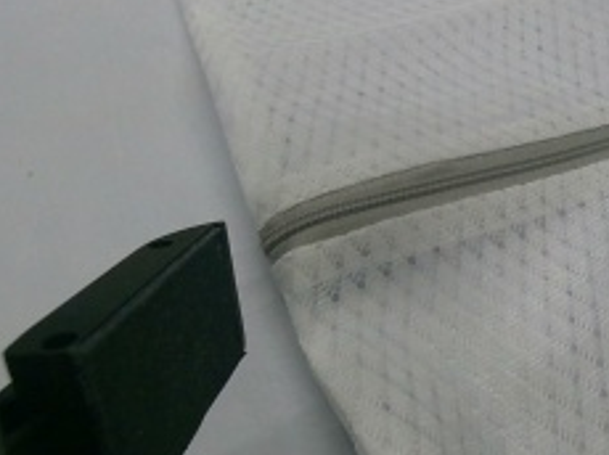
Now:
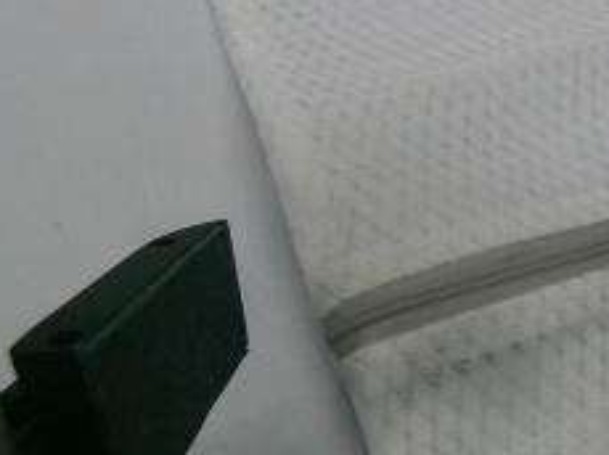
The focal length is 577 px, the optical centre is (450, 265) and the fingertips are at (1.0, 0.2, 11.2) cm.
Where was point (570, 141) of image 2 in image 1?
[497, 81]
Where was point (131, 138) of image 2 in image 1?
[98, 101]
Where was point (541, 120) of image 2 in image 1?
[470, 64]
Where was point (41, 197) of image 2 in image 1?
[17, 153]
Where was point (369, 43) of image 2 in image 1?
[316, 10]
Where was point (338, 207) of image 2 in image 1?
[275, 137]
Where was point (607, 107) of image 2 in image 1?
[534, 50]
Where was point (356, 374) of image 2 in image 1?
[286, 273]
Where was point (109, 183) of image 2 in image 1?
[79, 139]
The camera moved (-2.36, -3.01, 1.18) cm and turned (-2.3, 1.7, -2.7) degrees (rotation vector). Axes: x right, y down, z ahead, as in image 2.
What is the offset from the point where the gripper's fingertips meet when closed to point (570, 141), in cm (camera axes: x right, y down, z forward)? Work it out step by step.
In image 1: (497, 81)
Lens distortion: small
With the camera's turn undone = (497, 81) rotated by (2.3, -1.7, 2.7) degrees = (490, 58)
Disparity in y = 58 - 141 = -83 px
Pixels from centre = 58 - 265 = -207 px
Depth = (focal length * move down - pixels from centre * move ahead) / disparity = (577 * (-3.01) - (-207) * 1.18) / (-83) = (-1736.77 - (-244.26)) / (-83) = -1492.51 / (-83) = 18.0 cm
Right of the camera = (x - centre x) * depth / focal length = (570 - 450) * 18.0 / 577 = 3.7 cm
Down from the camera = (y - centre y) * depth / focal length = (141 - 265) * 18.0 / 577 = -3.9 cm
Offset = (right, down, depth) - fingertips = (3.7, -3.9, 18.0) - (1.0, 0.2, 11.2) = (2.7, -4.1, 6.8) cm
Is that point where the fingertips would close? no
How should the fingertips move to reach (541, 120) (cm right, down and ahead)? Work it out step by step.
In image 1: (470, 64)
Lens distortion: small
With the camera's turn undone = (470, 64) rotated by (2.3, -1.7, 2.7) degrees = (463, 39)
Disparity in y = 39 - 120 = -81 px
Pixels from centre = 39 - 265 = -226 px
Depth = (focal length * move down - pixels from centre * move ahead) / disparity = (577 * (-3.01) - (-226) * 1.18) / (-81) = (-1736.77 - (-266.68)) / (-81) = -1470.09 / (-81) = 18.1 cm
Right of the camera = (x - centre x) * depth / focal length = (541 - 450) * 18.1 / 577 = 2.9 cm
Down from the camera = (y - centre y) * depth / focal length = (120 - 265) * 18.1 / 577 = -4.5 cm
Offset = (right, down, depth) - fingertips = (2.9, -4.5, 18.1) - (1.0, 0.2, 11.2) = (1.9, -4.7, 6.9) cm
Is that point where the fingertips would close? no
